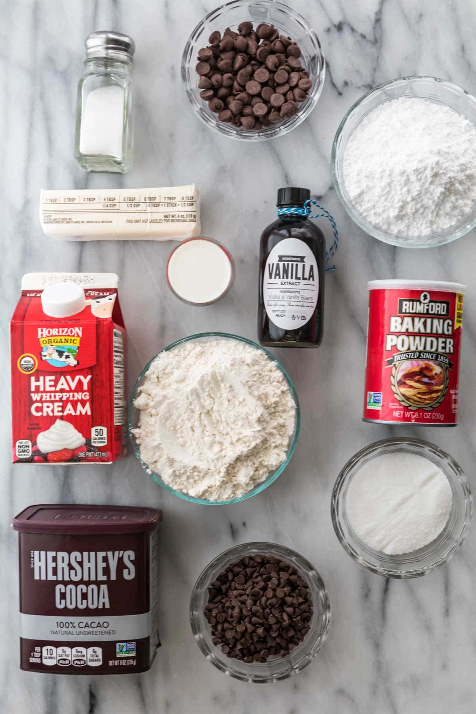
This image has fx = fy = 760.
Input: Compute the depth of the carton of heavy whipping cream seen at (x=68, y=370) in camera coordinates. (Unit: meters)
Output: 0.537 m
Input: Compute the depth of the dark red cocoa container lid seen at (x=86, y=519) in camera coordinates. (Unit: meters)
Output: 0.559 m
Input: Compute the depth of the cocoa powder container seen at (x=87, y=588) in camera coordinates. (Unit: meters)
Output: 0.548 m
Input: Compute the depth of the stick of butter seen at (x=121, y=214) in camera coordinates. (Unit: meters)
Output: 0.575 m
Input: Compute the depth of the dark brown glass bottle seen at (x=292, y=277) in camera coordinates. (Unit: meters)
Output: 0.546 m
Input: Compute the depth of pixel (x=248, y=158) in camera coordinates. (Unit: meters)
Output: 0.594 m
